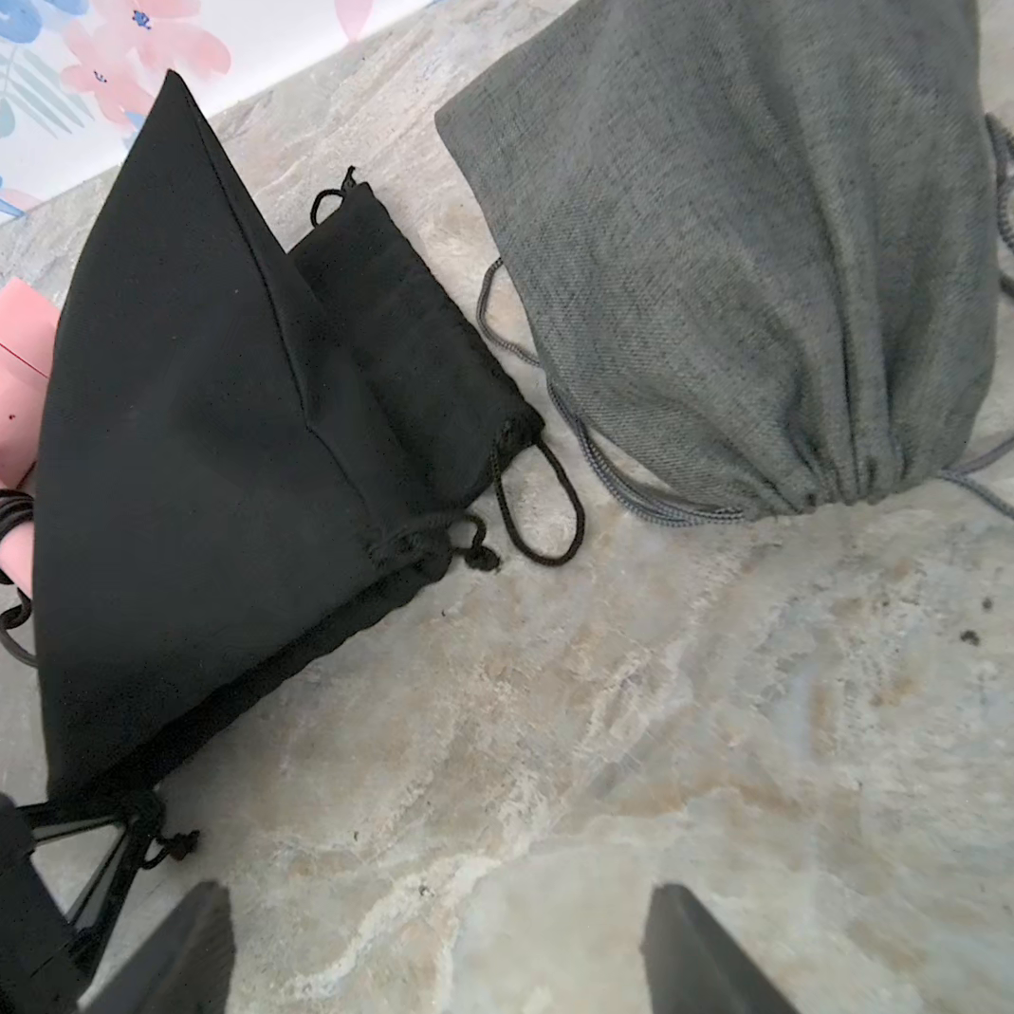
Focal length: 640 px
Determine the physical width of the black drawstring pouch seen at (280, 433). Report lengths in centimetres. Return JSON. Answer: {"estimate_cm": 21.0}
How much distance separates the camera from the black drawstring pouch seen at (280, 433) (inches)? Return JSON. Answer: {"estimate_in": 10.7}
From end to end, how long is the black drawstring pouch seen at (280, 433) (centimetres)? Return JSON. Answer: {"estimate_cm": 33.2}
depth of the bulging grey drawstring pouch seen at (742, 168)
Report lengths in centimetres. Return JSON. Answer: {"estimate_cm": 21.8}
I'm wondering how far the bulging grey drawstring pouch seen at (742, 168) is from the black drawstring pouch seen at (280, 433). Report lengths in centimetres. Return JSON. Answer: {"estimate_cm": 19.5}
